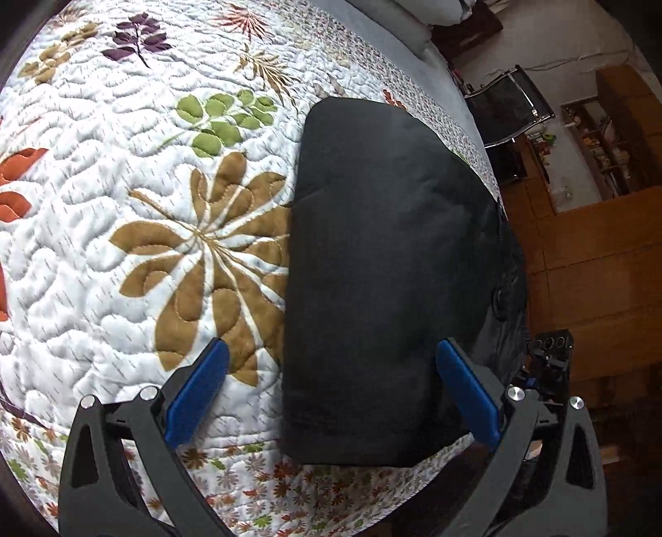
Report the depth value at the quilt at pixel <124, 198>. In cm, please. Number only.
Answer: 9.0
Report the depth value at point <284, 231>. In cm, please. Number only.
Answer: 15.8
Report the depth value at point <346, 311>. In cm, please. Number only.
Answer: 11.7
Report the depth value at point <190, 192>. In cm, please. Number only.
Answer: 11.7
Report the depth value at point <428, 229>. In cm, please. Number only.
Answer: 14.1
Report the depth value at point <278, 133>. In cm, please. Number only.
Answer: 17.2
